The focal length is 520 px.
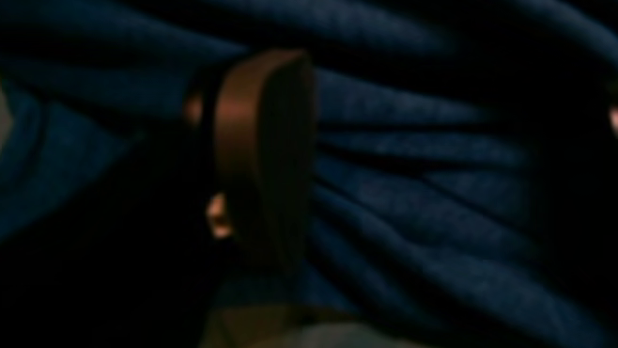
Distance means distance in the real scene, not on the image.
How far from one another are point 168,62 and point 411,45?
1.93 inches

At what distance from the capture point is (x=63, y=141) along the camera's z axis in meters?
0.12

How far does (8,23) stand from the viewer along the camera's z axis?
0.381 feet

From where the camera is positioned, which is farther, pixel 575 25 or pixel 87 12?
pixel 87 12

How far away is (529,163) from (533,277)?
0.073ft

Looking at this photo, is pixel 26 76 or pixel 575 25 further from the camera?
pixel 26 76

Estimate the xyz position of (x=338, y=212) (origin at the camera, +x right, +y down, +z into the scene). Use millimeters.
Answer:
(6, 7, 105)

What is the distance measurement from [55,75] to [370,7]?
0.07 m

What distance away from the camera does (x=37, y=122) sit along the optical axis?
0.12m

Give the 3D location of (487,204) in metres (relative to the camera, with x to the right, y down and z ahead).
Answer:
(0.035, 0.006, 0.098)

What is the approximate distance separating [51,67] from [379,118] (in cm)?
7.0

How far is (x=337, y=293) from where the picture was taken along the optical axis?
11.2 cm

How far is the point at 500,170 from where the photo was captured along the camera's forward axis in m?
0.10

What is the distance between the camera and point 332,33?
0.10m

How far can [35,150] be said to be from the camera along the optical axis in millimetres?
123

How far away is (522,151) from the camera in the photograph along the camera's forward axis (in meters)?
0.10

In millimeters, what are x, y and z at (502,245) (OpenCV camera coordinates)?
(38, 14, 97)

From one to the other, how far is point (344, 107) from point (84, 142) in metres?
0.06

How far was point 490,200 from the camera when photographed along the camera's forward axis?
0.10 m
